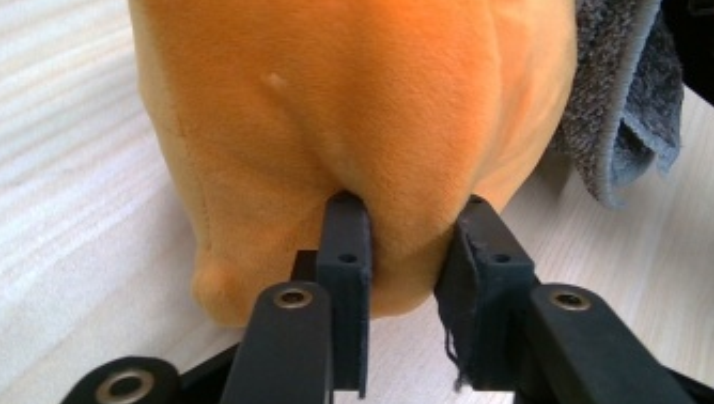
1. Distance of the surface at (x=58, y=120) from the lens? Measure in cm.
15.3
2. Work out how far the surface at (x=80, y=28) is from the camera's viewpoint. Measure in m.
0.177
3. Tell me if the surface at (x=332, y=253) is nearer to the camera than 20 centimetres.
yes
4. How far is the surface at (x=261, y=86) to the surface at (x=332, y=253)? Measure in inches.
1.5
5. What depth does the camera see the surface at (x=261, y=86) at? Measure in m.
0.094
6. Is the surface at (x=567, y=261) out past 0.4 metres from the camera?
no
